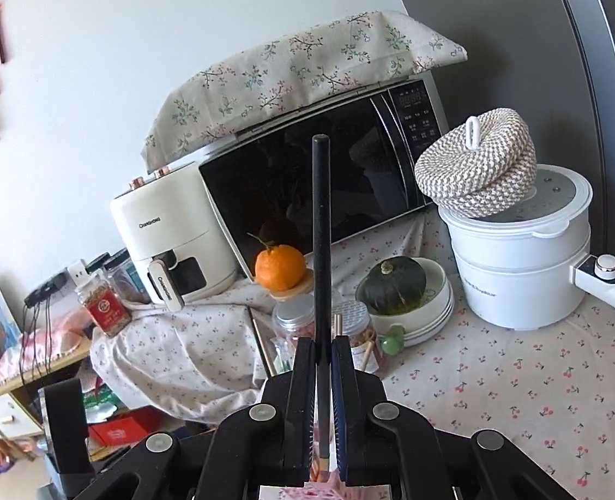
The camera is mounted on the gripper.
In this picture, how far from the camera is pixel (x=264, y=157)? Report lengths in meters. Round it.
0.57

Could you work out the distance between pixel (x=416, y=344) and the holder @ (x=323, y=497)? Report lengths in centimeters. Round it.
29

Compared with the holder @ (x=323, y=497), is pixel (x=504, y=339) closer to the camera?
No

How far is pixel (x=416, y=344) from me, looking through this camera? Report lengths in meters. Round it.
0.49

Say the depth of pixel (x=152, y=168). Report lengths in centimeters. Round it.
50

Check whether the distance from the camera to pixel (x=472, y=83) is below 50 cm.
No

